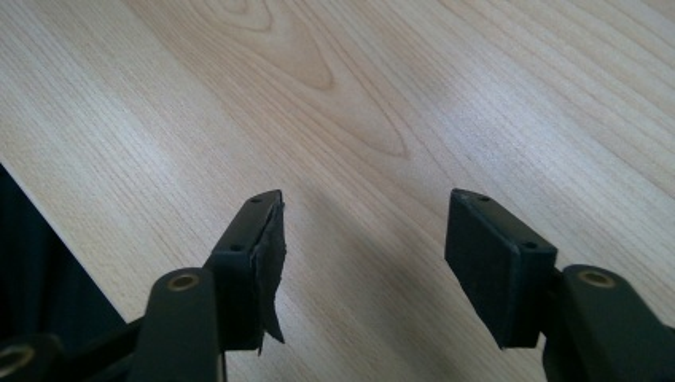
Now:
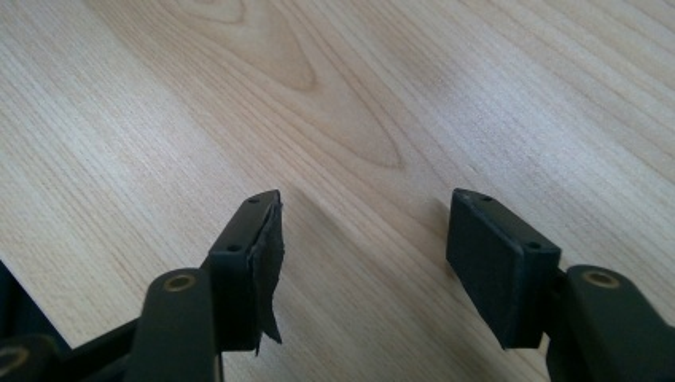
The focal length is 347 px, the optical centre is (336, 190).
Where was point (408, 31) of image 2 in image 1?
[413, 40]
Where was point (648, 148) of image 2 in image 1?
[618, 142]
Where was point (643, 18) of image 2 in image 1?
[613, 32]
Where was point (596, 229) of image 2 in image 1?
[573, 211]
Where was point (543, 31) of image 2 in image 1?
[529, 41]
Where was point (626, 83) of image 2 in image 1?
[599, 87]
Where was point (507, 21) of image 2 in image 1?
[498, 33]
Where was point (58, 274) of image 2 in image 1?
[105, 245]
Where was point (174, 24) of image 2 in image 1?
[210, 31]
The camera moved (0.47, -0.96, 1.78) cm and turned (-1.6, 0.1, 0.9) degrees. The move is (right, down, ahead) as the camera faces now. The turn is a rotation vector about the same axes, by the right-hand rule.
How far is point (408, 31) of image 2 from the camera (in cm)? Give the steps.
Same point in image 1: (413, 40)
Lens distortion: small
Corrected for the turn = (413, 40) rotated by (1.6, -0.1, -0.9) degrees = (411, 27)
Disparity in y = 27 − 31 = -4 px, too small to triangulate
Estimated depth ≈ 11.9 cm
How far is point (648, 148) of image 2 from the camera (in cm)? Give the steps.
Same point in image 1: (618, 142)
Lens distortion: small
Corrected for the turn = (618, 142) rotated by (1.6, -0.1, -0.9) degrees = (617, 128)
Disparity in x = 617 − 648 = -31 px
Pixels from centre = 617 − 336 = 281 px
Depth = (focal length × move right − pixels from centre × move ahead) ÷ disparity = (347 × 0.47 − 281 × 1.78) ÷ (-31) = (163.09 − 500.18) ÷ (-31) = -337.09 ÷ (-31) = 10.9 cm
